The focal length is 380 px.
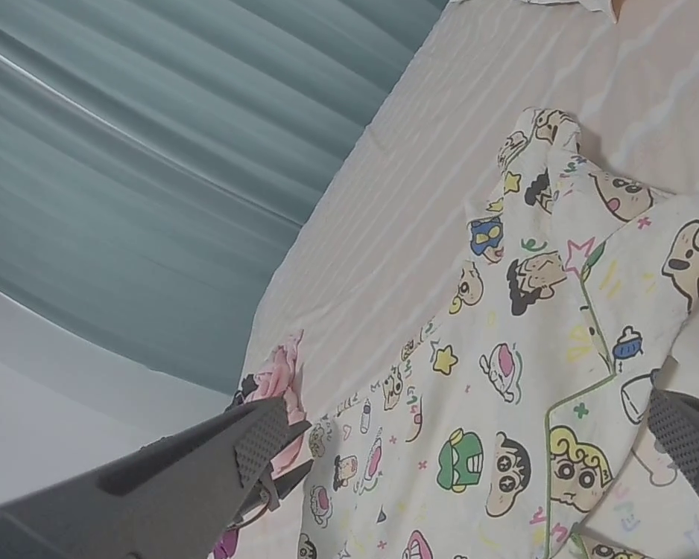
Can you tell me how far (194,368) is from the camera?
8.527 ft

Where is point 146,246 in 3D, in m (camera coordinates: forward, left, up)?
(1.980, 1.062, 0.142)

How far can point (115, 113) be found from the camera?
5.102 feet

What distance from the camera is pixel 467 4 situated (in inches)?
29.37

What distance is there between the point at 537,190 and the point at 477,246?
7.5cm

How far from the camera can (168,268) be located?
2071 mm

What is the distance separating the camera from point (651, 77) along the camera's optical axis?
0.205 metres

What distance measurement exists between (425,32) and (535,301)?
1.439 m

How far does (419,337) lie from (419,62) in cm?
87.9

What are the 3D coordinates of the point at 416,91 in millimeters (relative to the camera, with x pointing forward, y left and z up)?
(857, -147, 453)

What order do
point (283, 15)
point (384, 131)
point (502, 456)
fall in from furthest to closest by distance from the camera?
1. point (283, 15)
2. point (384, 131)
3. point (502, 456)

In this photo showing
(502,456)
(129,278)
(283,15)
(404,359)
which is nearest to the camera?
(502,456)

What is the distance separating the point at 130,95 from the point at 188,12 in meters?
0.449

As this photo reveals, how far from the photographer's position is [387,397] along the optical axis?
41.6 centimetres

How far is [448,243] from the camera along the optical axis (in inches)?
16.64

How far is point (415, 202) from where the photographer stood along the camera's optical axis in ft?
1.855

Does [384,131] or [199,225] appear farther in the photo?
[199,225]

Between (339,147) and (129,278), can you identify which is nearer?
(339,147)

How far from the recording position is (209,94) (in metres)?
1.506

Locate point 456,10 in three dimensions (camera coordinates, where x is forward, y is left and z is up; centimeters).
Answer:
(82.7, -24.8, 70.0)

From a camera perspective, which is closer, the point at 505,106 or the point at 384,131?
the point at 505,106

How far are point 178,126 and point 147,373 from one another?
5.862 feet

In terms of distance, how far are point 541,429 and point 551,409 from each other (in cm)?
2.8
